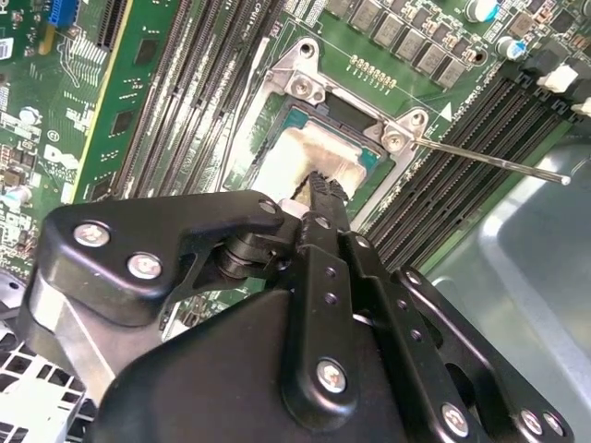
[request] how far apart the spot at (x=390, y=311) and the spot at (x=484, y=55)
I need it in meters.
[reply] ~0.117 meters
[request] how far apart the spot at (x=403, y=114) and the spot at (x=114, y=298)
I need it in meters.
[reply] ~0.136 meters
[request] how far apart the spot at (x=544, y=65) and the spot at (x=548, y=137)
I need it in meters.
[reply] ~0.043 meters
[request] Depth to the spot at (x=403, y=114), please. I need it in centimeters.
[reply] ~15.7 centimeters
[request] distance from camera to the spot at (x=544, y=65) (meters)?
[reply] ~0.130 meters
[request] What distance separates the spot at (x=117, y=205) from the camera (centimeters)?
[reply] ~8.0 centimeters
